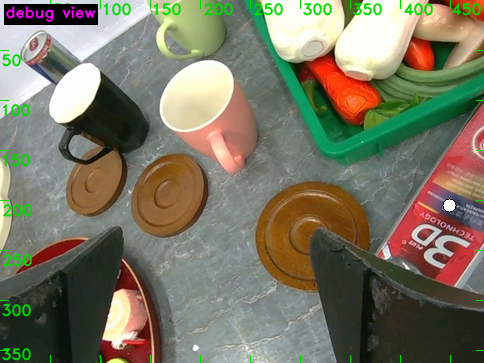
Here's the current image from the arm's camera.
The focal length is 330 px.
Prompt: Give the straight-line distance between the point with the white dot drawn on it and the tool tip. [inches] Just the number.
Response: 8.3

